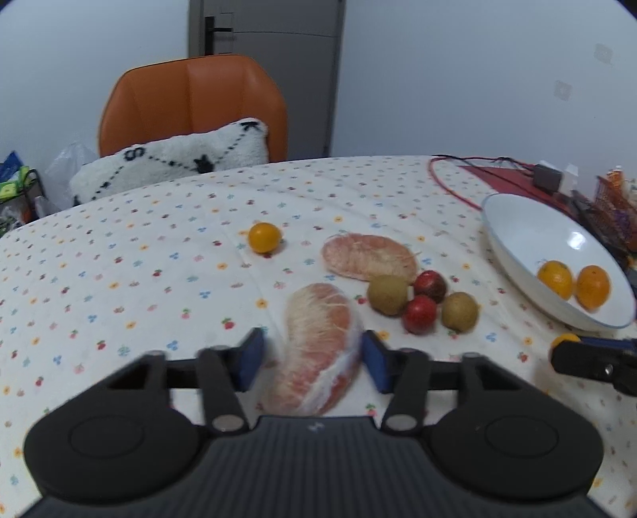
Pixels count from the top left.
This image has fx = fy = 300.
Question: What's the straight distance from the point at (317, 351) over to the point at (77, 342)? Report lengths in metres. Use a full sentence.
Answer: The 3D distance between the point at (317, 351) and the point at (77, 342) comes to 0.161 metres.

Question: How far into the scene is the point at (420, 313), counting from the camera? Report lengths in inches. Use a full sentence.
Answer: The z-distance from the camera to the point at (420, 313) is 6.7 inches.

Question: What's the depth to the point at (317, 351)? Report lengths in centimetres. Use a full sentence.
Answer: The point at (317, 351) appears at a camera distance of 14.1 centimetres.

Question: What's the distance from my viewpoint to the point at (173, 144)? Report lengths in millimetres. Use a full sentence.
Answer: In camera coordinates, the point at (173, 144) has a depth of 559 millimetres.

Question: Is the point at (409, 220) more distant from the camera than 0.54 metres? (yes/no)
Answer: No.

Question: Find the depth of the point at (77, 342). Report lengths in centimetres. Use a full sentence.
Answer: In camera coordinates, the point at (77, 342) has a depth of 14.6 centimetres.

